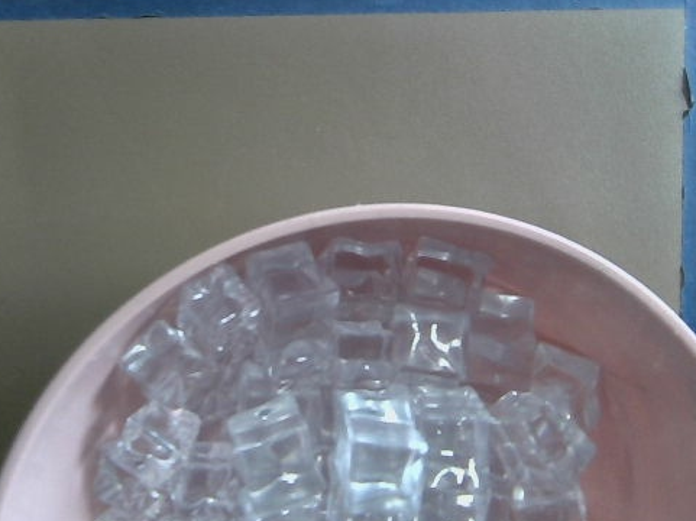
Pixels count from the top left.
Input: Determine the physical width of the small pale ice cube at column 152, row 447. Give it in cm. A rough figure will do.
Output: 2 cm
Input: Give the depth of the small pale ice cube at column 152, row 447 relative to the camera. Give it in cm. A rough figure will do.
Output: 21 cm
